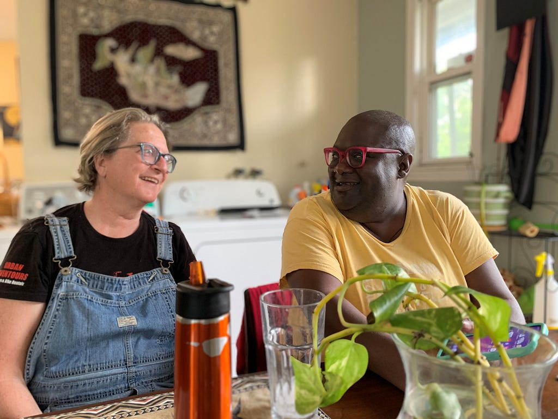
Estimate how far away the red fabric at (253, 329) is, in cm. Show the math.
Edge pixels: (262, 285), (248, 373)
Actual span ≈ 23.9 cm
Span in pixels = √((262 - 248)² + (373 - 285)²) = 89 px
Focal length ≈ 430 px
Distance from the camera = focal length × actual span / span in pixels = 430 × 23.9 / 89 = 115.5 cm
